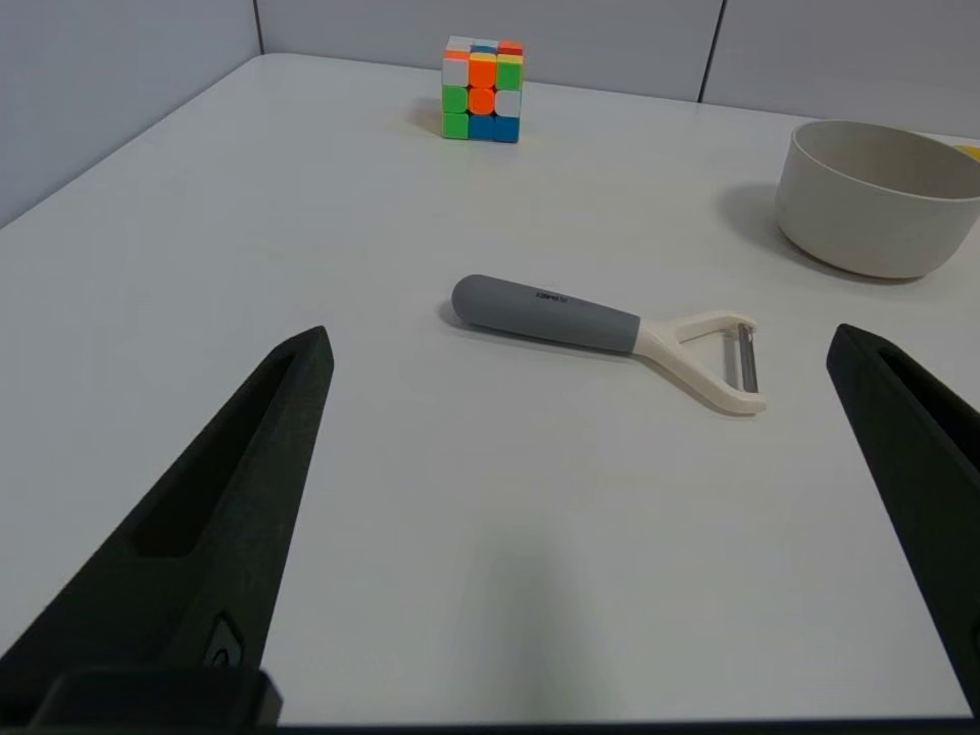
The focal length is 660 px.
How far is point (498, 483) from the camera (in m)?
0.24
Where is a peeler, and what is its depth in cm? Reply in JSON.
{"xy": [500, 304], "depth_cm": 29.5}
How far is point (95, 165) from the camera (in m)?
0.40
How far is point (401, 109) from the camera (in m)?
0.52
